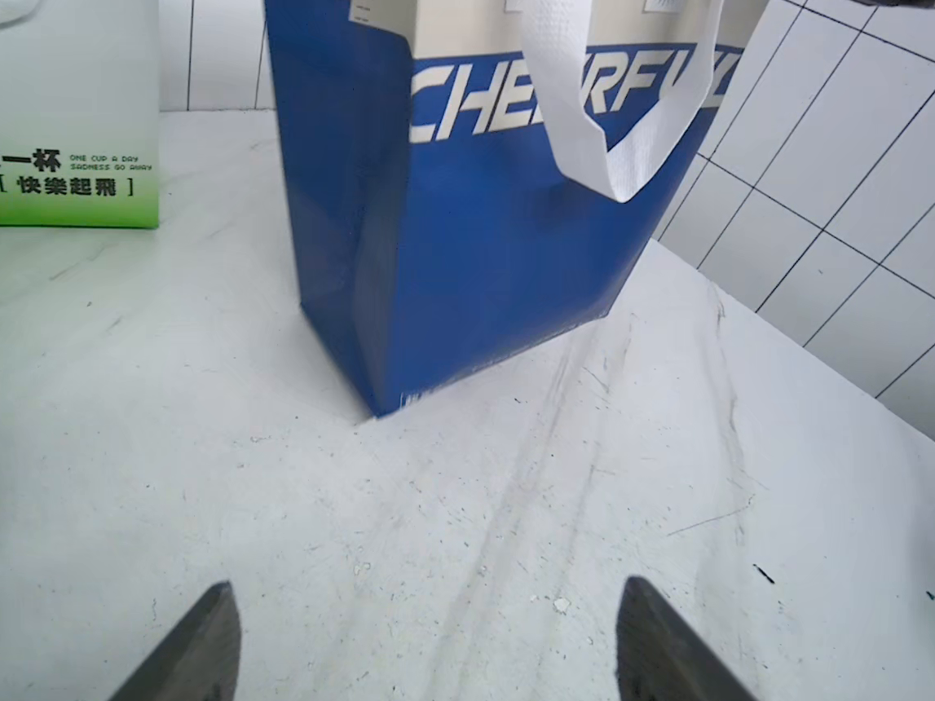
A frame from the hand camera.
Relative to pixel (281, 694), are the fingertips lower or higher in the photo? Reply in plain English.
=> The fingertips are higher in the photo.
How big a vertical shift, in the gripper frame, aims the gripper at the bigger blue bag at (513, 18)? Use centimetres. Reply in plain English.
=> A correction of 8.1 centimetres up.
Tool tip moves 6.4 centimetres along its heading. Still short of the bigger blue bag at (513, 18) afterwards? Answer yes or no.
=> Yes
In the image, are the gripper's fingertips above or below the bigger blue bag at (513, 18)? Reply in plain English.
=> The gripper's fingertips appear below the bigger blue bag at (513, 18) in the image.
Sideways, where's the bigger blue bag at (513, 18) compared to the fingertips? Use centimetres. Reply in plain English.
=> Close to 3.9 centimetres to the right.
